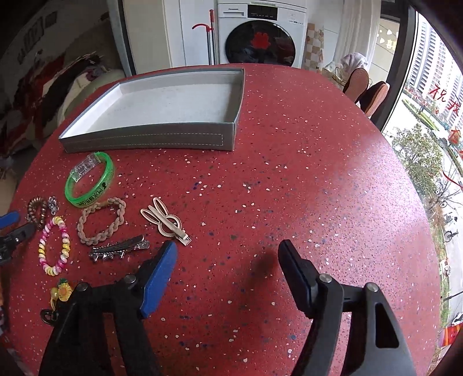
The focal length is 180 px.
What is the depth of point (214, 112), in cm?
22.9
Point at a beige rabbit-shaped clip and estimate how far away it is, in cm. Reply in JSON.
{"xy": [165, 221], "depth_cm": 13.8}
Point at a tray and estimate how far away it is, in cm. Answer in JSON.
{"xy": [150, 139], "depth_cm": 17.8}
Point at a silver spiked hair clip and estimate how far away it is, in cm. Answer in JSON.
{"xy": [119, 249], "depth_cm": 11.9}
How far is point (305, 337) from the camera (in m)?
0.09
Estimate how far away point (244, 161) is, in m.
0.18
